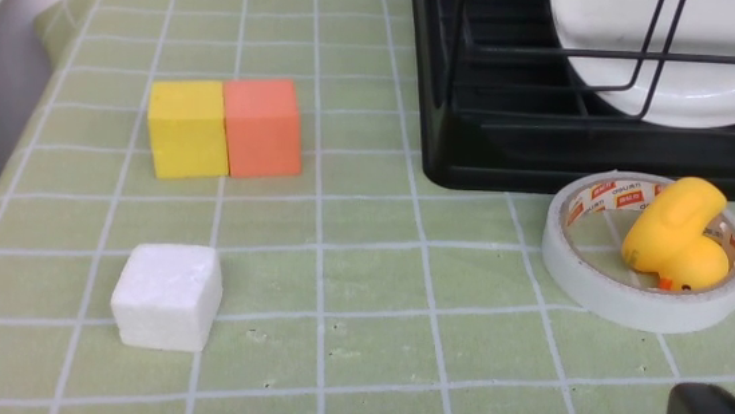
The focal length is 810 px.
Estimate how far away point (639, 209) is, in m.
0.435
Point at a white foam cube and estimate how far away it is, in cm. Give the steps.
Location: (166, 294)
Endpoints: (112, 292), (220, 301)
Span in the image = √((220 − 112)² + (301 − 292)²) = 108 px
Physical span ≈ 4.4 cm
Depth = focal length × physical span / span in the image = 810 × 4.4 / 108 = 33.0 cm
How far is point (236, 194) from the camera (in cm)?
42.3
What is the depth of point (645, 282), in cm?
38.8
